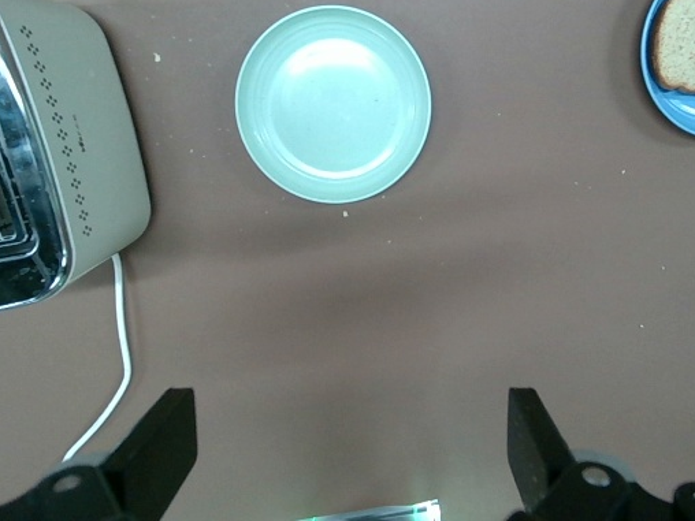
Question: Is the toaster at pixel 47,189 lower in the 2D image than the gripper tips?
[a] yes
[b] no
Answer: b

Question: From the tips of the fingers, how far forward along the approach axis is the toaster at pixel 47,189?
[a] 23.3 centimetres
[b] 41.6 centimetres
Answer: a

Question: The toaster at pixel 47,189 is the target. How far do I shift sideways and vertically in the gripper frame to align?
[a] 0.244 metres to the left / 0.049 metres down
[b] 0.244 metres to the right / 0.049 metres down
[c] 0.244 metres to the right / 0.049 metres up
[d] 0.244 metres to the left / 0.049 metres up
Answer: d

